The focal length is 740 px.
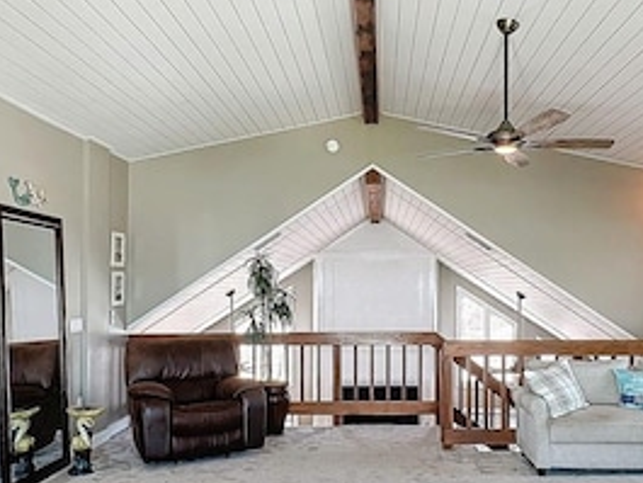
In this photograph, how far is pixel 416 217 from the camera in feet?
29.1

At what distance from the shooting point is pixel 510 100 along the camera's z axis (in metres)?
5.86

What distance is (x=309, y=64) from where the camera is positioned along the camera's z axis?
5598mm

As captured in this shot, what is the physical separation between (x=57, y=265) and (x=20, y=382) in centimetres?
97

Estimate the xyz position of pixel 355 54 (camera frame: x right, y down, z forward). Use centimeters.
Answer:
(26, -135, 546)

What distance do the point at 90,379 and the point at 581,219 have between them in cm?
466

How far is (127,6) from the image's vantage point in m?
4.05

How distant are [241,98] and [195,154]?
134 centimetres

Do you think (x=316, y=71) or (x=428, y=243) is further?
(x=428, y=243)

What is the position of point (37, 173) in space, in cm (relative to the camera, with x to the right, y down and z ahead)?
(-196, -47, 540)

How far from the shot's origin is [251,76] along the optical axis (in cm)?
562

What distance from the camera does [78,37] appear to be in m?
4.33

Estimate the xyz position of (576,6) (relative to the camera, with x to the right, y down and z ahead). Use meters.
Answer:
(1.40, -1.28, 4.02)

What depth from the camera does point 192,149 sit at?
724 cm

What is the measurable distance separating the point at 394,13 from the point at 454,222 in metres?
2.98

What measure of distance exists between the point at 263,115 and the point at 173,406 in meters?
2.62

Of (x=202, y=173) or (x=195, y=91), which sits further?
(x=202, y=173)

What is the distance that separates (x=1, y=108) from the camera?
4.94 meters

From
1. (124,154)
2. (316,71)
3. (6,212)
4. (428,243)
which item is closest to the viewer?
(6,212)

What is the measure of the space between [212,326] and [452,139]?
4.29 metres

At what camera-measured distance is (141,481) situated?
5.11 metres

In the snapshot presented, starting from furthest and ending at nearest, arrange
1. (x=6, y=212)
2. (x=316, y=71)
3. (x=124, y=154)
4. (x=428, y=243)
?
1. (x=428, y=243)
2. (x=124, y=154)
3. (x=316, y=71)
4. (x=6, y=212)

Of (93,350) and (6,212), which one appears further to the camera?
(93,350)
